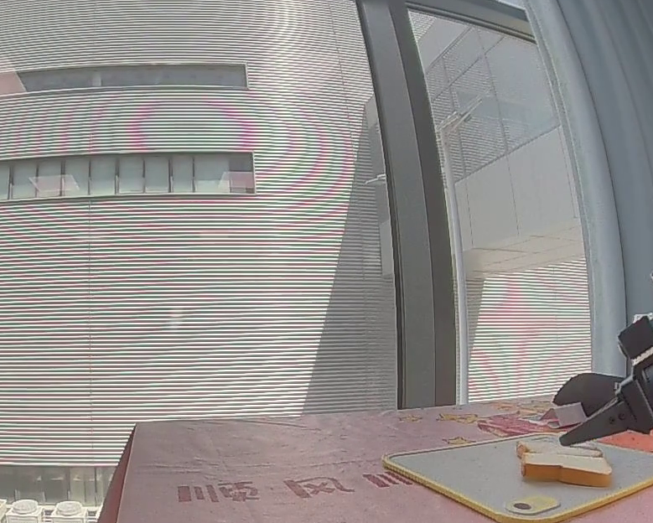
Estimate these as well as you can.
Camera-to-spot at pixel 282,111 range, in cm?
~125.2 cm.
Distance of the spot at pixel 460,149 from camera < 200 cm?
Yes.
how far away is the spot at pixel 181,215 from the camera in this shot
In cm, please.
~109.7 cm.
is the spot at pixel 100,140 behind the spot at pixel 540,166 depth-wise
No.
